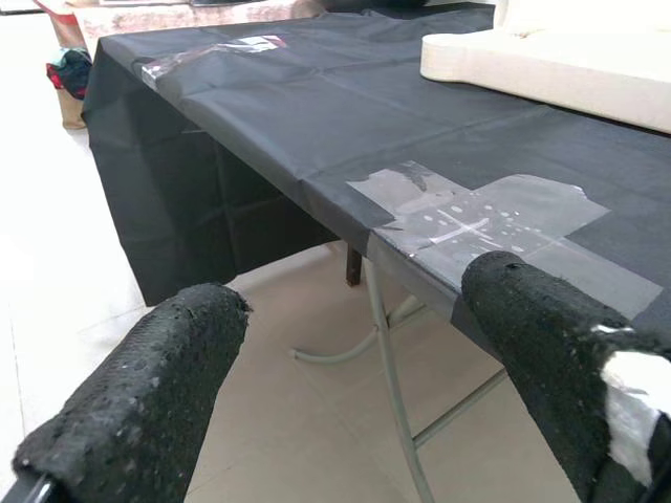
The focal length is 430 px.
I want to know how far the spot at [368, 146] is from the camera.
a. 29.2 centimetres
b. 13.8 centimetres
a.
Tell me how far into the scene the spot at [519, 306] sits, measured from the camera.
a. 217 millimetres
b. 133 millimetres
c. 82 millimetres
c.
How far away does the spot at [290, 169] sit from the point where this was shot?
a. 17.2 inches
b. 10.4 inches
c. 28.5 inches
b.
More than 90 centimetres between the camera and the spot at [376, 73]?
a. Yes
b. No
b.
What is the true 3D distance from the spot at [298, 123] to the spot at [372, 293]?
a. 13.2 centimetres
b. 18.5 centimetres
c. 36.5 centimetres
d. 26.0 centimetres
c.
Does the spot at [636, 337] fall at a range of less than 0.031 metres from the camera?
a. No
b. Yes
a.
